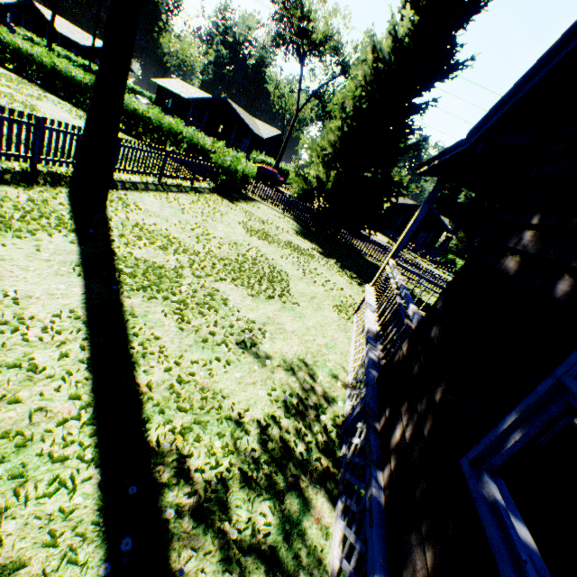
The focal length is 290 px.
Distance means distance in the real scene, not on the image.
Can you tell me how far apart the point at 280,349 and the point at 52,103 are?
21.2 meters

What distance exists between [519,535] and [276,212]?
18.7m

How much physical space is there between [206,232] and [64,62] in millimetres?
22189

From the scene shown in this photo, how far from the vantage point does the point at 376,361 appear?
4594 mm

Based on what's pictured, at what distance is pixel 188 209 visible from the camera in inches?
427

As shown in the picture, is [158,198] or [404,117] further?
[404,117]

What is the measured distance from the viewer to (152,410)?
11.1 ft

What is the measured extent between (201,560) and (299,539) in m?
1.00

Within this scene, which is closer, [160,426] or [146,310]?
[160,426]

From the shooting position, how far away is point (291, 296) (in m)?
8.00

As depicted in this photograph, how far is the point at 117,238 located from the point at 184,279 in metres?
1.88

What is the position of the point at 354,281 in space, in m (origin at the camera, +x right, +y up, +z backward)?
(2.91, 0.30, -12.67)

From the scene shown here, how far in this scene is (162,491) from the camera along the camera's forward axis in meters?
2.74

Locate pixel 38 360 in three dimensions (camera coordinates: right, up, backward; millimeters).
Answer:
(-2856, -818, -3293)

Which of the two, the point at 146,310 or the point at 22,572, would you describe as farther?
the point at 146,310

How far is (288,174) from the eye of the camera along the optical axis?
49.2 metres

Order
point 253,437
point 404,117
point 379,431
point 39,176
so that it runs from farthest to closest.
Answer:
point 404,117, point 39,176, point 253,437, point 379,431

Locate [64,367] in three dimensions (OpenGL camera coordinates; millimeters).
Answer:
(-2553, -899, -3287)

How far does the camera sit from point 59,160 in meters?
8.08

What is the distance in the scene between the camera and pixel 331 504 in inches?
133

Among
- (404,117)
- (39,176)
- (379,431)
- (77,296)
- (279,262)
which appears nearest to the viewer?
(379,431)

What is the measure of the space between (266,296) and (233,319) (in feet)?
5.57

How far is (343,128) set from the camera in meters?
16.0
